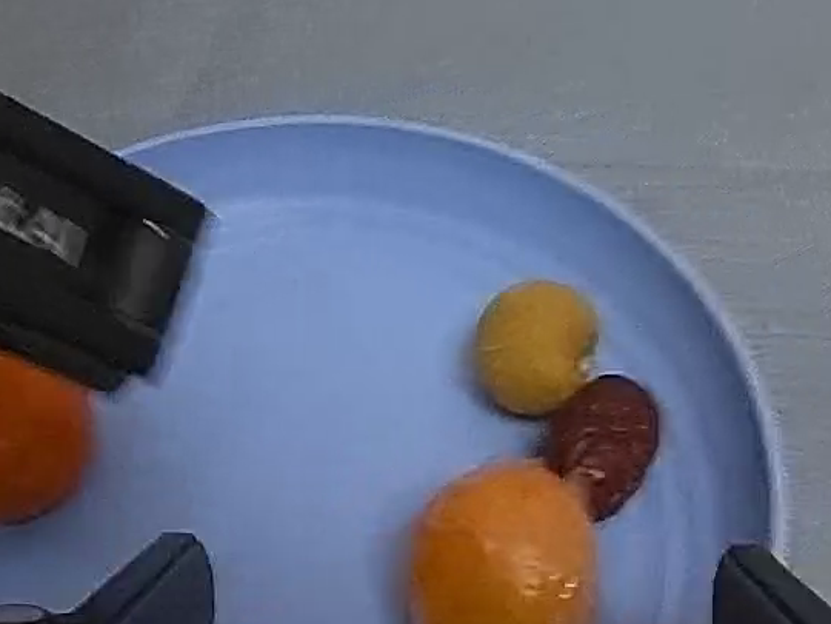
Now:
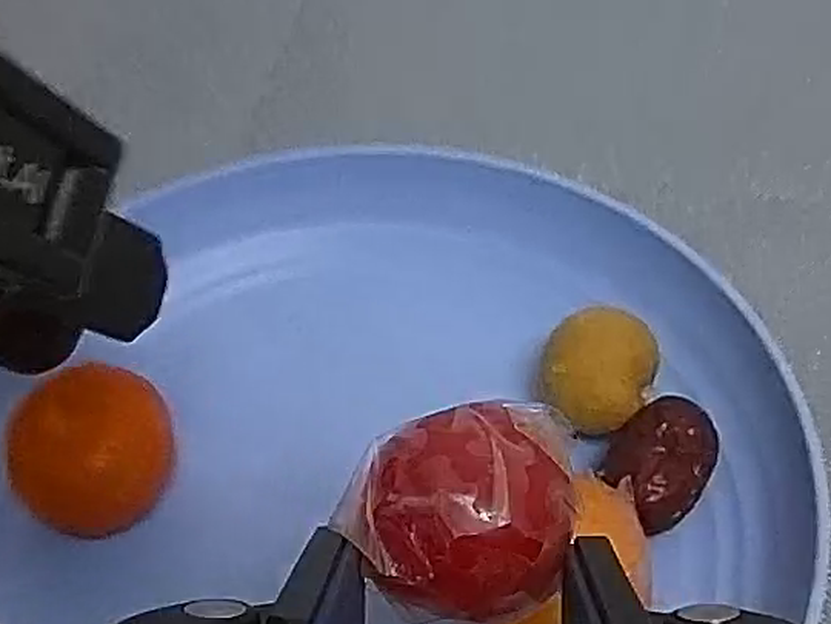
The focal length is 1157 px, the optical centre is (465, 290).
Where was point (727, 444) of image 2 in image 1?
[675, 425]
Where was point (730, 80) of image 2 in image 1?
[687, 46]
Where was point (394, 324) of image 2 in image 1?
[328, 302]
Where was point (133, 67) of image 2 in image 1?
[69, 40]
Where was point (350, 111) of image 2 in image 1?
[289, 82]
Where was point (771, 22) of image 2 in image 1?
out of view
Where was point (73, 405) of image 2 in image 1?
out of view
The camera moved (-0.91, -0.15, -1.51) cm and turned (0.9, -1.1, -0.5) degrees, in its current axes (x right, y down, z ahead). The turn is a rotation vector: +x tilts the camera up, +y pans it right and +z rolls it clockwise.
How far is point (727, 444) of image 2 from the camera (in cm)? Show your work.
Match in image 1: (675, 425)
Lens distortion: small
With the camera's turn undone = (675, 425) rotated by (-0.9, 1.1, 0.5) degrees = (697, 446)
Disparity in x = 697 − 727 = -30 px
Pixels from centre = 697 − 465 = 232 px
Depth = (focal length × move right − pixels from centre × move ahead) / disparity = (1157 × (-0.91) − 232 × (-1.51)) / (-30) = (-1052.87 − (-350.32)) / (-30) = -702.55 / (-30) = 23.4 cm
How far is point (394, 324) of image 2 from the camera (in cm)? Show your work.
Match in image 1: (328, 302)
Lens distortion: small
With the camera's turn undone = (328, 302) rotated by (-0.9, 1.1, 0.5) degrees = (350, 319)
Disparity in x = 350 − 394 = -44 px
Pixels from centre = 350 − 465 = -115 px
Depth = (focal length × move right − pixels from centre × move ahead) / disparity = (1157 × (-0.91) − (-115) × (-1.51)) / (-44) = (-1052.87 − 173.65) / (-44) = -1226.52 / (-44) = 27.9 cm
